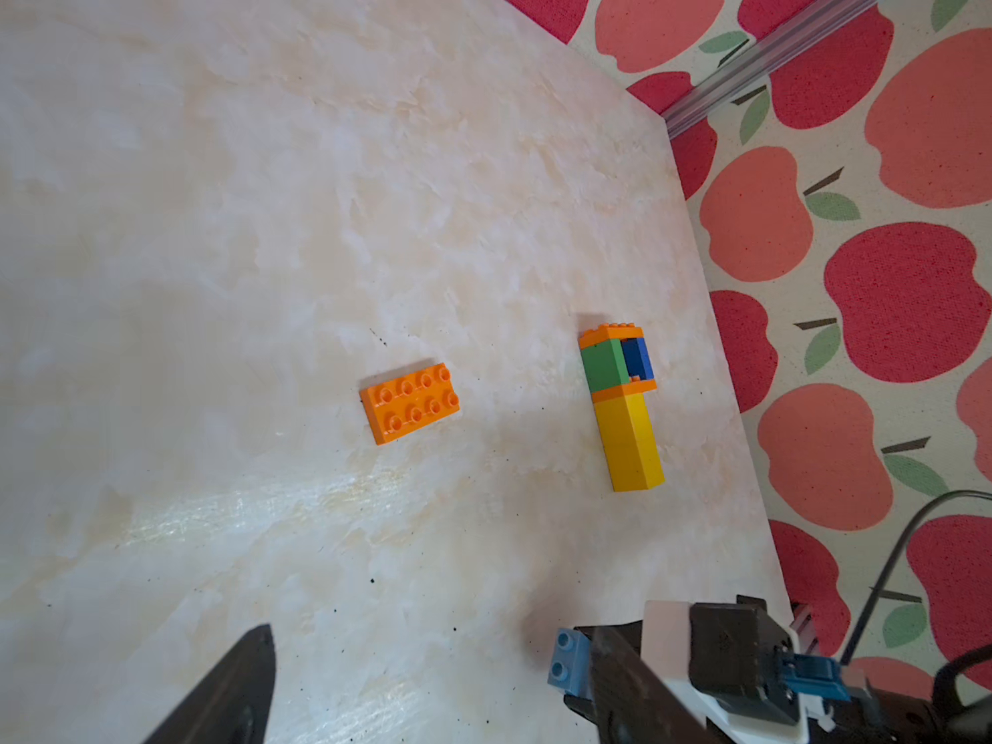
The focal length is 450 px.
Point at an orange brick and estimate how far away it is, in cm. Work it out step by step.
Location: (416, 399)
Opposite edges: (402, 377), (420, 427)
Span in the image = sqrt((420 - 402)^2 + (427 - 377)^2) = 53 px
Real span: about 3.1 cm
Depth = focal length * real span / span in the image = 450 * 3.1 / 53 = 26.3 cm
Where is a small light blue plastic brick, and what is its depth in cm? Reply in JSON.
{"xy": [568, 674], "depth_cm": 26.6}
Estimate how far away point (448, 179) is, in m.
0.35
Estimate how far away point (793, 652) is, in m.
0.18
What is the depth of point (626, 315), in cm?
49.0
